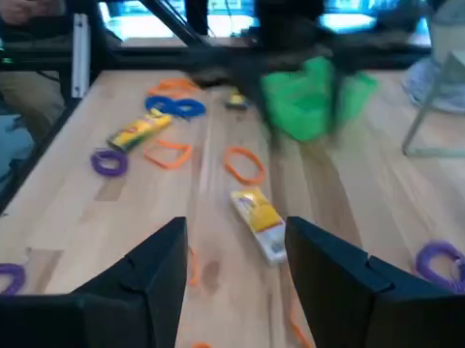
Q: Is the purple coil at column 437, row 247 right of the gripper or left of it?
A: right
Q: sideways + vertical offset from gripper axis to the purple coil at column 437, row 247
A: 8.4 in to the right; 4.8 in down
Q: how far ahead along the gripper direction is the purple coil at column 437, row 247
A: 6.6 in
